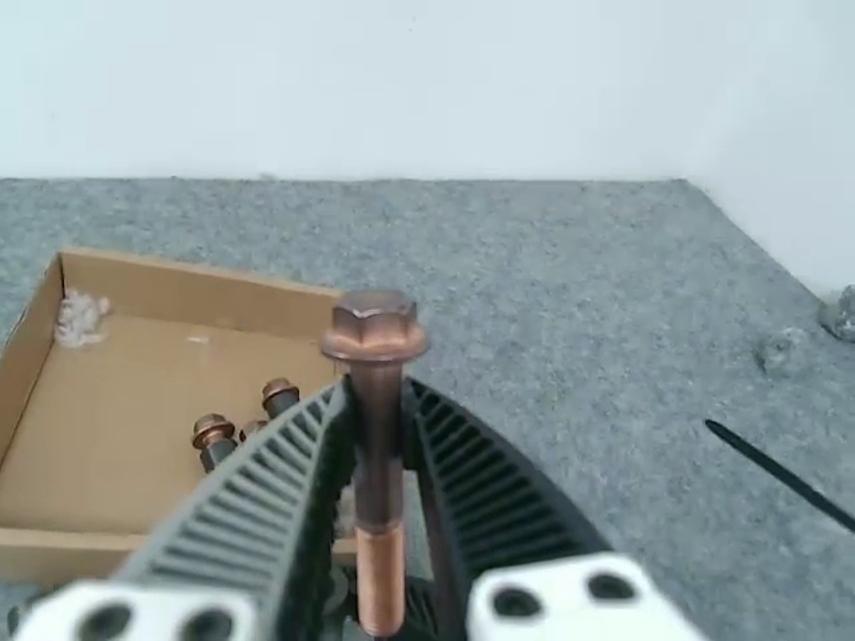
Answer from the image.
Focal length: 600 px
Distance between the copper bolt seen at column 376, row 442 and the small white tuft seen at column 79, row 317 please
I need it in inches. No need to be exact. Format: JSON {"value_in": 10}
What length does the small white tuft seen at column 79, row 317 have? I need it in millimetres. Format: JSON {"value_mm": 29}
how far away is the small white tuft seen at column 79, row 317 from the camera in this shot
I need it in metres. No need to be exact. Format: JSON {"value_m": 0.31}
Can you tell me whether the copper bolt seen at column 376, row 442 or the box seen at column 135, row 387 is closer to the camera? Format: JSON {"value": "copper bolt"}
